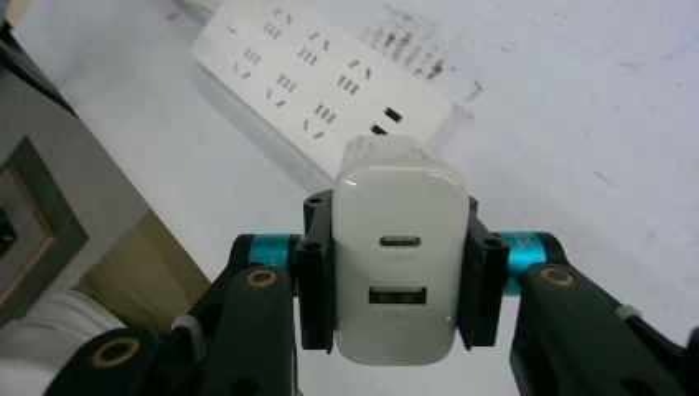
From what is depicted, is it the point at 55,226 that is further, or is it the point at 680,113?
the point at 55,226

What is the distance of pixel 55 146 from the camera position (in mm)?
1458

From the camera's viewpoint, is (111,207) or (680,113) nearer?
(680,113)

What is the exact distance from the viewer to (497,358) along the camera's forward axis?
0.218m

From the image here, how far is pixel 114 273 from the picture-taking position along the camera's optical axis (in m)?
0.506

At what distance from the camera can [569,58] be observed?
23.1cm

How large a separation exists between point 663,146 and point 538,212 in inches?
3.06

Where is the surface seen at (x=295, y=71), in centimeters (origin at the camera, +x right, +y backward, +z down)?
(-3.8, -26.2, -9.3)

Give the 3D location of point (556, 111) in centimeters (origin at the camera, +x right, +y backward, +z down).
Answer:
(13.4, -22.9, -5.6)

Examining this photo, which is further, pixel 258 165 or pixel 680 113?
pixel 258 165

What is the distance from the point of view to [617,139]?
216 mm

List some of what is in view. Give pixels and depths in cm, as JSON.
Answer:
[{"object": "white charger", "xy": [398, 256], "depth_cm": 8.6}, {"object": "power strip", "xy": [322, 83], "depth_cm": 25.3}]

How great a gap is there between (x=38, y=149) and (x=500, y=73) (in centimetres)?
188.1

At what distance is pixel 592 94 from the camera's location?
0.224m

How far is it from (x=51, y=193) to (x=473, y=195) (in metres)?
1.725

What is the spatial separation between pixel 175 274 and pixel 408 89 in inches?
15.95

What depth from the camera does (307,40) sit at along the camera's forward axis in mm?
263

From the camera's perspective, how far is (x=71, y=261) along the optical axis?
4.310 ft
